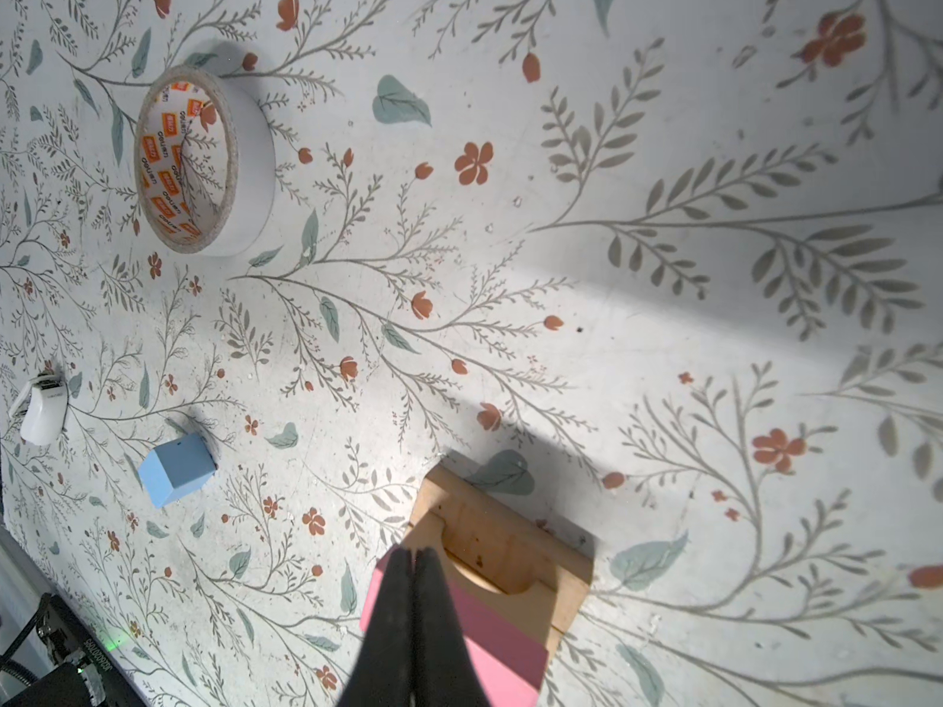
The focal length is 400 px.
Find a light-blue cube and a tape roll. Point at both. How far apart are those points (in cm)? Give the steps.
Light-blue cube: pixel (176, 468), depth ≈ 25.6 cm
Tape roll: pixel (204, 140), depth ≈ 23.9 cm
Difference across the image ≈ 19.1 cm
Depth difference = 25.6 - 23.9 = 1.7 cm
Distance = √(difference across the image² + depth difference²) = √(19.1² + 1.7²) = 19.2 cm
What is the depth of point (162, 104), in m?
0.224
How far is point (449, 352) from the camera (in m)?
0.181
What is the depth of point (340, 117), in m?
0.192
